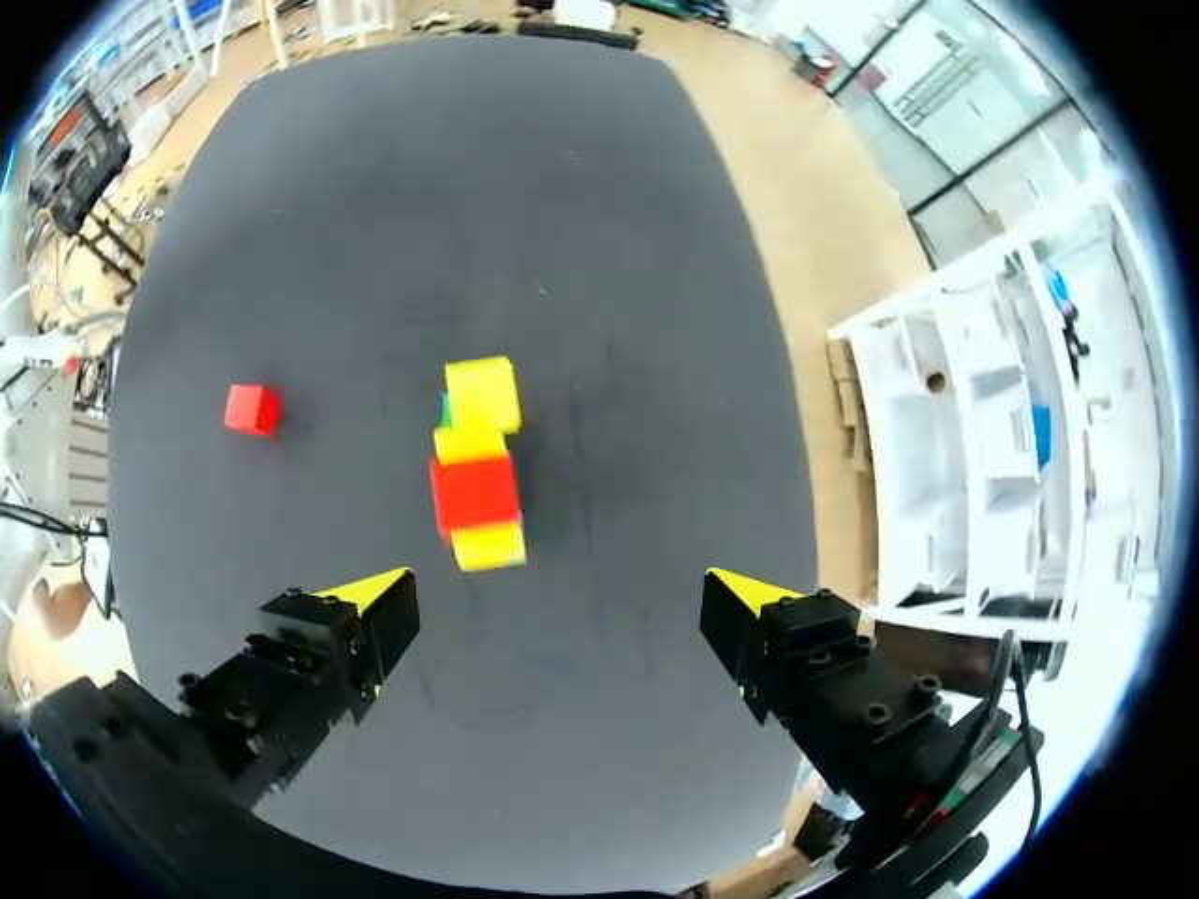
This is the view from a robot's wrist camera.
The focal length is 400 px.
The true width of the yellow cube seen at <480, 384> is 3.2 centimetres.
The image puts the red cube seen at <255, 407> at a depth of 20.0 centimetres.
The yellow cube seen at <480, 384> has a depth from the camera of 17.6 centimetres.
